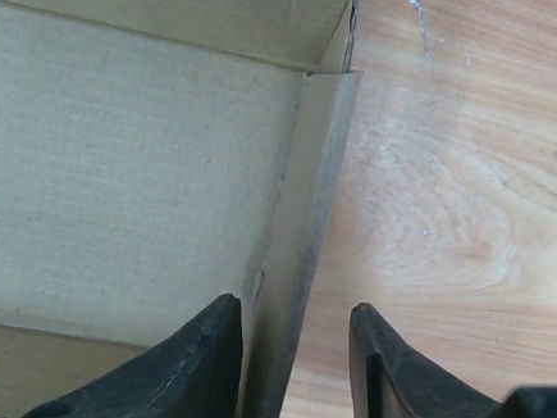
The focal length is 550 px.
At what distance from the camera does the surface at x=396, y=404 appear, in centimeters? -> about 7.5 centimeters
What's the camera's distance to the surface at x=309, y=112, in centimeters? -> about 14.0 centimeters
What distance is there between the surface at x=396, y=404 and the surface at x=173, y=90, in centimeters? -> about 10.6 centimeters
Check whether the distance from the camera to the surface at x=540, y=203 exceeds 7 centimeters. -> yes
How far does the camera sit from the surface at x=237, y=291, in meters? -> about 0.165 meters
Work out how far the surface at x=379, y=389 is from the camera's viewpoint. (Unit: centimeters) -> about 8.5 centimeters
